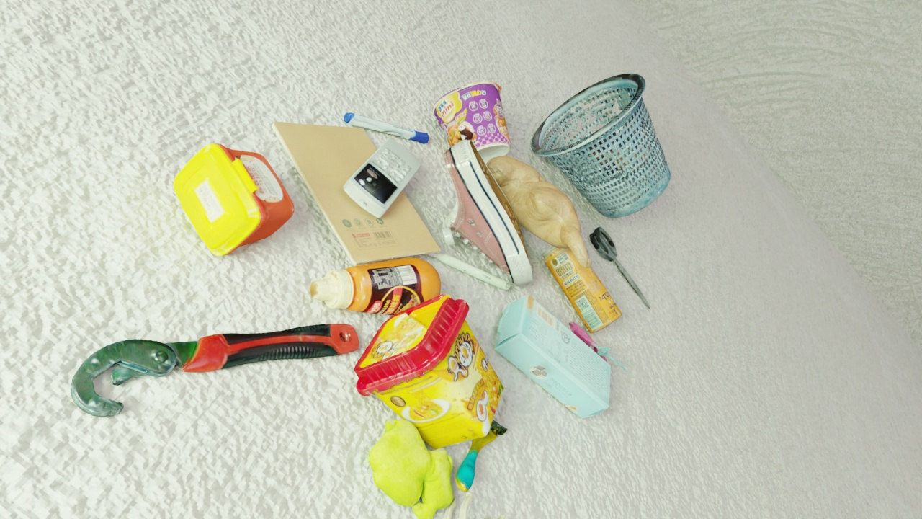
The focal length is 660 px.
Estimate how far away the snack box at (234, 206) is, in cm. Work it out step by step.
Endpoints: (203, 147), (259, 240)
Real size ≈ 10.5 cm
Size in the image = √((259 − 203)² + (240 − 147)²) = 109 px
Distance from the camera = focal length × real size ÷ size in the image = 660 × 10.5 ÷ 109 = 63.6 cm
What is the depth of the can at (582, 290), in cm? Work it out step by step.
Endpoints: (555, 247), (607, 325)
Real size ≈ 14.5 cm
Size in the image = √((607 − 555)² + (325 − 247)²) = 94 px
Distance from the camera = focal length × real size ÷ size in the image = 660 × 14.5 ÷ 94 = 101.8 cm
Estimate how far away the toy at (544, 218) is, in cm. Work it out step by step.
Endpoints: (486, 163), (584, 244)
Real size ≈ 18.4 cm
Size in the image = √((584 − 486)² + (244 − 163)²) = 127 px
Distance from the camera = focal length × real size ÷ size in the image = 660 × 18.4 ÷ 127 = 95.6 cm
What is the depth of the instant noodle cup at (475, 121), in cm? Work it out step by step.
Endpoints: (484, 82), (484, 161)
Real size ≈ 12.0 cm
Size in the image = 161 − 82 = 79 px
Distance from the camera = focal length × real size ÷ size in the image = 660 × 12.0 ÷ 79 = 100.3 cm
